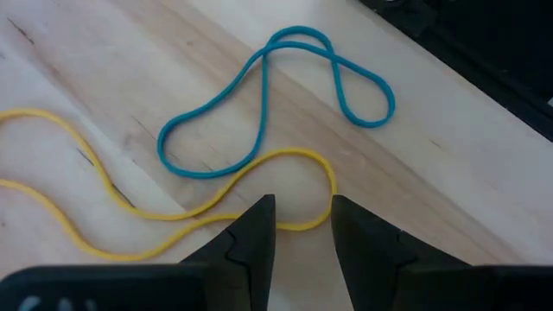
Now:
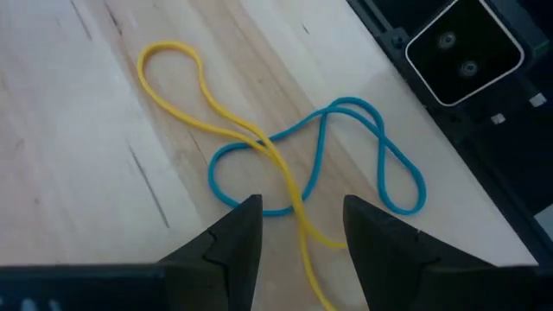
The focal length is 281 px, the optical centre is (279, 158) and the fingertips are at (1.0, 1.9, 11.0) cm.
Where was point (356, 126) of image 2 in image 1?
[302, 55]
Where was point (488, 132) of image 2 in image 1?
[451, 13]
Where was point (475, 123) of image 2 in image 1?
[436, 10]
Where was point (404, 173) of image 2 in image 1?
[367, 84]
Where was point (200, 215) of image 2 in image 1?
[168, 194]
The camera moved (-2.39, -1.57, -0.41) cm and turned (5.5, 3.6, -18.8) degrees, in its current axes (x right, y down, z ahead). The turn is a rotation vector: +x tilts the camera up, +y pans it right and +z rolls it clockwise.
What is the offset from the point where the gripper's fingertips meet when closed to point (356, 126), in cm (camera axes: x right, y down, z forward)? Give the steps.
Same point in image 1: (302, 55)
Lens distortion: small
With the camera's turn undone = (302, 55) rotated by (-5.5, -3.6, 18.8) degrees = (311, 94)
Shift in x = 311 - 356 = -45 px
Pixels from centre = 311 - 279 = 32 px
Depth = (focal length * move right - pixels from centre * move ahead) / shift = (281 * (-2.39) - 32 * (-0.41)) / (-45) = (-671.59 - (-13.12)) / (-45) = -658.47 / (-45) = 14.6 cm
Right of the camera = (x - centre x) * depth / focal length = (356 - 279) * 14.6 / 281 = 4.0 cm
Down from the camera = (y - centre y) * depth / focal length = (126 - 158) * 14.6 / 281 = -1.7 cm
From the fingertips = (right, down, depth) - fingertips = (4.0, -1.7, 14.6) - (1.0, 1.9, 11.0) = (3.0, -3.6, 3.6) cm
If I closed now, would that point be between the fingertips? no
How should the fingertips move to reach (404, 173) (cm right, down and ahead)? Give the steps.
Same point in image 1: (367, 84)
Lens distortion: small
With the camera's turn undone = (367, 84) rotated by (-5.5, -3.6, 18.8) degrees = (361, 141)
Shift in x = 361 - 404 = -43 px
Pixels from centre = 361 - 279 = 82 px
Depth = (focal length * move right - pixels from centre * move ahead) / shift = (281 * (-2.39) - 82 * (-0.41)) / (-43) = (-671.59 - (-33.62)) / (-43) = -637.97 / (-43) = 14.8 cm
Right of the camera = (x - centre x) * depth / focal length = (404 - 279) * 14.8 / 281 = 6.6 cm
Down from the camera = (y - centre y) * depth / focal length = (173 - 158) * 14.8 / 281 = 0.8 cm
From the fingertips = (right, down, depth) - fingertips = (6.6, 0.8, 14.8) - (1.0, 1.9, 11.0) = (5.6, -1.1, 3.8) cm
If I closed now, would that point be between the fingertips? no
